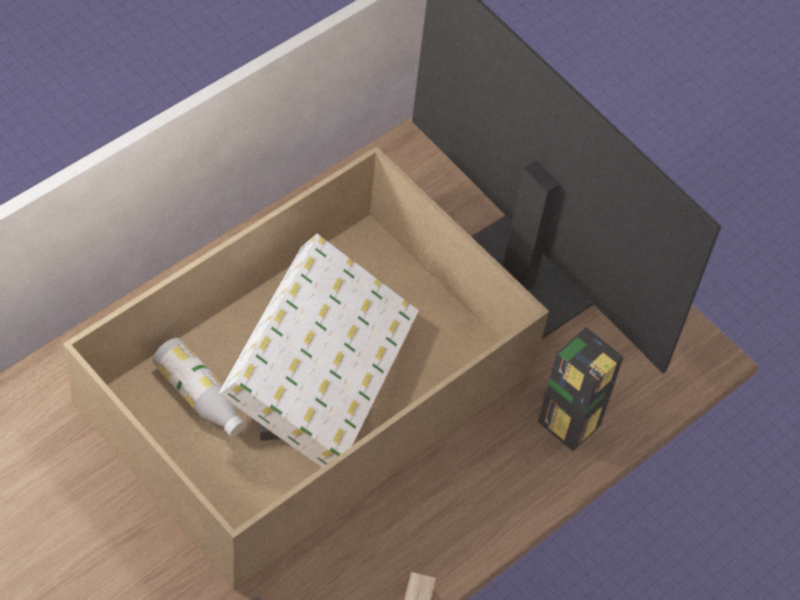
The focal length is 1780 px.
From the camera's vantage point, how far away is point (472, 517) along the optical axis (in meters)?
2.66

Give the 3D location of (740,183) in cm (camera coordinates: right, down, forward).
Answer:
(79.0, -27.0, 412.4)

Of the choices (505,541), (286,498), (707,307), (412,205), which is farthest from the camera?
(707,307)

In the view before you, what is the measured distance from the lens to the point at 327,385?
264.9 centimetres

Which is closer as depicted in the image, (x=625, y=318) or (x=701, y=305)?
(x=625, y=318)

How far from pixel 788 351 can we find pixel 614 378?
134.1 cm

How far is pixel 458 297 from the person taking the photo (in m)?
2.87

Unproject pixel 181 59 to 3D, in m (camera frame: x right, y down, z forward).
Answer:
(-0.518, -0.570, 4.210)

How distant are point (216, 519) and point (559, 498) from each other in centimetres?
55.3

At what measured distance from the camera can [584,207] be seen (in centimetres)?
265.2

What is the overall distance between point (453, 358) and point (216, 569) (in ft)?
1.69

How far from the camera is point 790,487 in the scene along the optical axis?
145.01 inches

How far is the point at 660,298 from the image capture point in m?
2.61

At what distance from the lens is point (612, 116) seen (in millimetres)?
4209

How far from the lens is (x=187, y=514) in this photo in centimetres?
254.7

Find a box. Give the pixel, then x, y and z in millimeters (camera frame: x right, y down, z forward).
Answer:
(579, 388), at (264, 130, 2608)

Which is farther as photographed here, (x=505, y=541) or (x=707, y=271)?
(x=707, y=271)

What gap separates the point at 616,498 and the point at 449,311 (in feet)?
3.09
